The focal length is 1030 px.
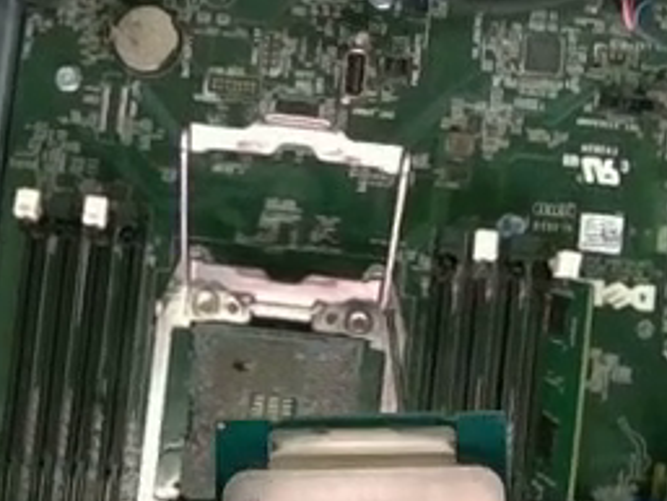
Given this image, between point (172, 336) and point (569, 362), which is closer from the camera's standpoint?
point (569, 362)

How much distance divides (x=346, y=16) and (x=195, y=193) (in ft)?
0.236

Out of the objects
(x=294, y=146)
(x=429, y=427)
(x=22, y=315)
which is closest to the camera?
(x=429, y=427)

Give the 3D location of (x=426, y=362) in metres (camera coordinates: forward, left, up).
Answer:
(0.315, -0.028, -0.033)

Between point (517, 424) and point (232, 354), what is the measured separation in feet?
0.290

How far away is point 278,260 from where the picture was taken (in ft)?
1.044

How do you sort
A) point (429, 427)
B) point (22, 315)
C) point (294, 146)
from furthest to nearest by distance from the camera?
1. point (22, 315)
2. point (294, 146)
3. point (429, 427)

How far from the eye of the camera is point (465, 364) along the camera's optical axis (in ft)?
1.031

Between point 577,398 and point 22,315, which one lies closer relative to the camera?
point 577,398

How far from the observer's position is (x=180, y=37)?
31.2cm

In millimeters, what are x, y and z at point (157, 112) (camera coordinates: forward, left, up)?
(316, 55, 43)

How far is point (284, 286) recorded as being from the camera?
1.013ft

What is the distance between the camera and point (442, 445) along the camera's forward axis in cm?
16.5

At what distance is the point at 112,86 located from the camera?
316 millimetres

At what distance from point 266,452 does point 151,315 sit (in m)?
0.163

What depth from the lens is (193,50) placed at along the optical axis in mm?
315

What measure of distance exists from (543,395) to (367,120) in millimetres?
97

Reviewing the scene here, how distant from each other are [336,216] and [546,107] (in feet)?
0.240

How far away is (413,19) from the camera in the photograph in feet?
1.036

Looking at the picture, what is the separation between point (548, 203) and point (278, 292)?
87 mm

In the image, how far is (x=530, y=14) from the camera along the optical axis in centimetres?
31.6

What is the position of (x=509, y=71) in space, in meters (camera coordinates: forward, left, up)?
(0.317, -0.055, 0.056)

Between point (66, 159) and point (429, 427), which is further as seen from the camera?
point (66, 159)
